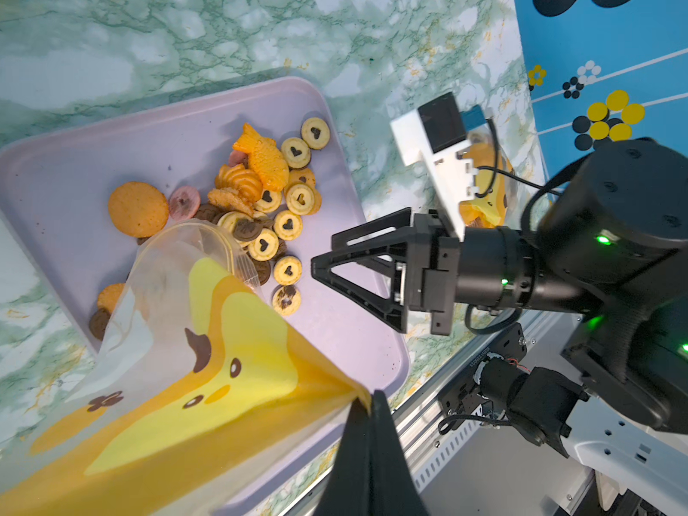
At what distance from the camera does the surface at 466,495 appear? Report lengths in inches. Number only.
20.4
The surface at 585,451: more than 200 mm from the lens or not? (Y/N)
Y.
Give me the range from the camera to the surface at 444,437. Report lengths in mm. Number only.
474
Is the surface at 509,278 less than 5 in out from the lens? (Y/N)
N.
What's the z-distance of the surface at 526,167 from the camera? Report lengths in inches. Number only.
18.4
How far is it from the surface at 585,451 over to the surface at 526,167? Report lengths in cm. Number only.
38.1
